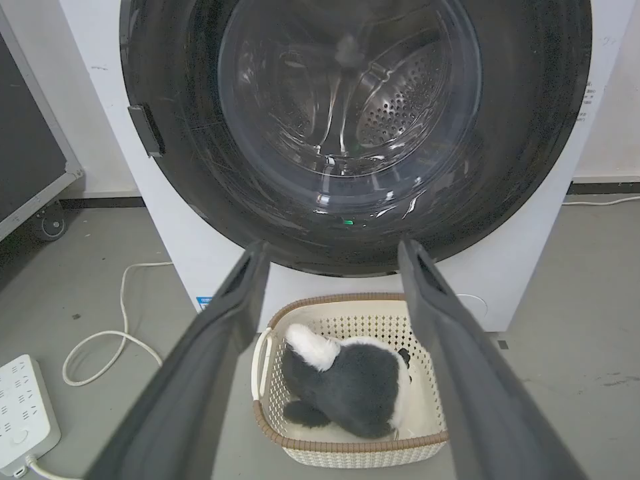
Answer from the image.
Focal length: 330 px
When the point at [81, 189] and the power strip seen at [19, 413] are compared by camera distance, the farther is the point at [81, 189].
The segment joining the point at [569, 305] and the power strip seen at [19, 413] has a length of 113.0 centimeters.
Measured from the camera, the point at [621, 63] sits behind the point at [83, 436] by 15.1 centimeters.
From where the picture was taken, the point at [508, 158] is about 35.4 centimeters away.
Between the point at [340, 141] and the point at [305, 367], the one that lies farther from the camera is the point at [305, 367].
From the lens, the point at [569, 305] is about 68.8 centimeters away.
